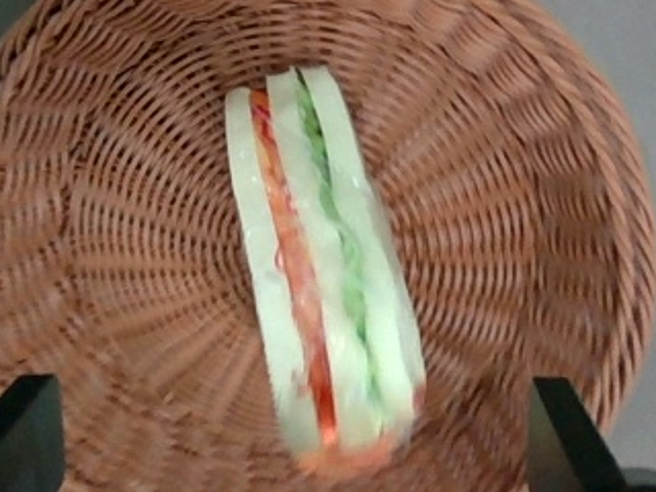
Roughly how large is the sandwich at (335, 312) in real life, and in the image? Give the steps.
Real size ≈ 15.0 cm
Opposite edges: (289, 71), (364, 463)
Apparent size = √((364 - 289)² + (463 - 71)²) = 399 px
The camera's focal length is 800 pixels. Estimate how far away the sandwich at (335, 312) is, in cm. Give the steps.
Distance = focal length · real size / apparent size = 800 · 15.0 / 399 = 30.1 cm
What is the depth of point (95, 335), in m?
0.377
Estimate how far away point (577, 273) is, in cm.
33.9
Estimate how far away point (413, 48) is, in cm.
33.9
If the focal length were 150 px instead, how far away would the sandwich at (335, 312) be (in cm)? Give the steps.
Distance = focal length · real size / apparent size = 150 · 15.0 / 399 = 5.6 cm
